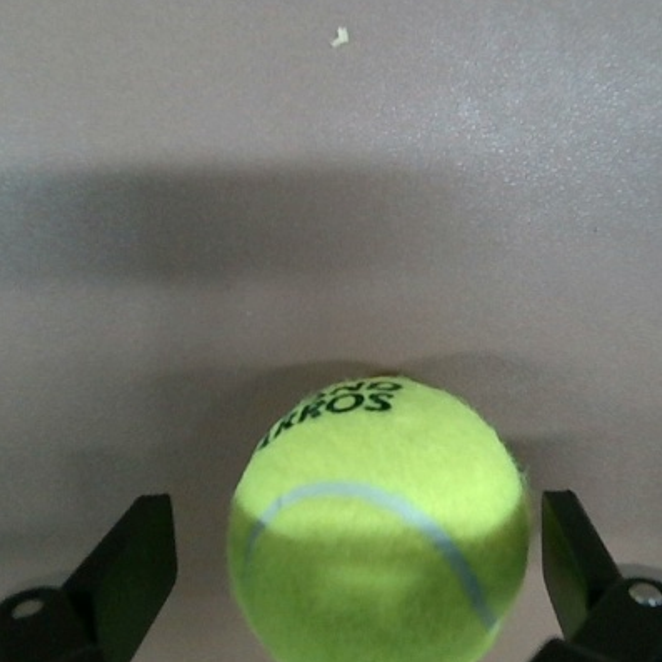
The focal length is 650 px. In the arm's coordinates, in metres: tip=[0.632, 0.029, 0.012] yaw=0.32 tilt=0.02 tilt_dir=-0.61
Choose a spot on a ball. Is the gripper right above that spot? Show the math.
Ball: at (381, 529)
Spot straight below the gripper: (358, 507)
Error right in the image ≈ 0.006 m
Error up in the image ≈ 0.018 m, after correcting for the viewing angle (in raw pixels, the point is below the landing spot)
Image right, in the arm's axes = (cos(yaw), sin(yaw)) = (cos(0.32), sin(0.32)) = (0.949, 0.315)
Image up, in the arm's axes = (-sin(yaw), cos(yaw)) = (-0.315, 0.949)
Move = error right × image right + error up × image up = 0.006 × (0.949, 0.315) + 0.018 × (-0.315, 0.949) = (0.000, 0.019) m
Goal = tip + move = (0.632, 0.029) + (0.000, 0.019) = (0.632, 0.048) m
Length of the move = √(0.000² + 0.019²) = 0.019 m
Lined up (within 0.02 m)? 0.019 < 0.02, so yes
